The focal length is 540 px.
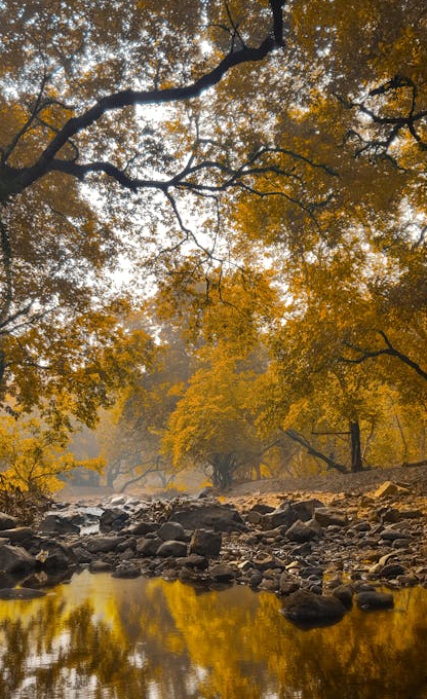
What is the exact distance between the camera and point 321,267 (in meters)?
14.8

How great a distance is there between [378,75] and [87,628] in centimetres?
1051

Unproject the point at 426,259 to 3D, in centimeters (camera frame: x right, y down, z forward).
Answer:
(606, -256, 1551)

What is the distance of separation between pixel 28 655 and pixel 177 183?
10.1 m

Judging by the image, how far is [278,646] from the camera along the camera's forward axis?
4633 mm

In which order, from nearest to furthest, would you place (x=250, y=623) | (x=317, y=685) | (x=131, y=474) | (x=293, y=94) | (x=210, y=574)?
(x=317, y=685) → (x=250, y=623) → (x=210, y=574) → (x=293, y=94) → (x=131, y=474)

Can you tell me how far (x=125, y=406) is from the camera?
1609 inches

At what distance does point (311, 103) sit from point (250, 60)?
8.94 ft

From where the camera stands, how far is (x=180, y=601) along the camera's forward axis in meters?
6.33

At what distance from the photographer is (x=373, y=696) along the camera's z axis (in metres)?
3.49

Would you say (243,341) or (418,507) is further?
(243,341)

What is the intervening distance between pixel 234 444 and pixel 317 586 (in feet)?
86.4

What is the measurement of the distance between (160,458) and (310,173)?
45.5m

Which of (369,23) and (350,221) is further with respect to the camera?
(350,221)

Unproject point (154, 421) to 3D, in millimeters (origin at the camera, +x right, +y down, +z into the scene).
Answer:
(-4538, 5555, 41535)

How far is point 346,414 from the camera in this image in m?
21.4

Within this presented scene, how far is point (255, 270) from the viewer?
51.6 ft

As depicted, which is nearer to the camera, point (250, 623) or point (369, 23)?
point (250, 623)

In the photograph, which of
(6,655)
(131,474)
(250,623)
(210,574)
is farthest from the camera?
(131,474)

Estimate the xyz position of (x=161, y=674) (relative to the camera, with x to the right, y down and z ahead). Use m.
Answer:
(-0.38, 2.38, 3.97)

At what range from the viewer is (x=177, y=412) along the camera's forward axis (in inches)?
1322

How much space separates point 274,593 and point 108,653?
2.78 meters

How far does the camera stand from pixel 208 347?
30.9 metres
